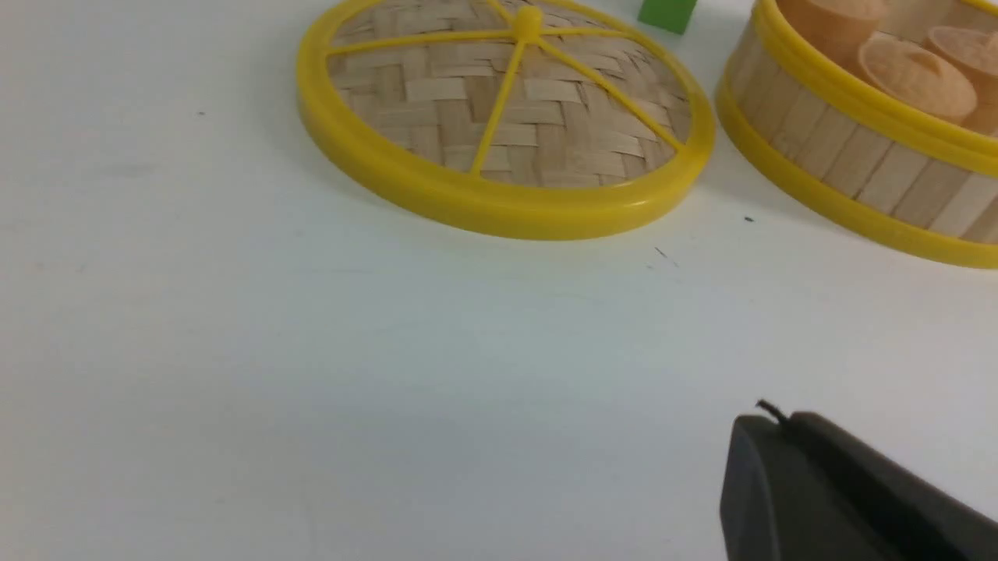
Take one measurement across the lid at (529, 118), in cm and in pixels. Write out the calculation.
Real span ≈ 20.8 cm
Edges: (306, 118), (710, 118)
Apparent span = 710 − 306 = 404 px
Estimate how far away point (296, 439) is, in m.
0.219
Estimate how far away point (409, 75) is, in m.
0.324
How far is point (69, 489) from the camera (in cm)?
19.5
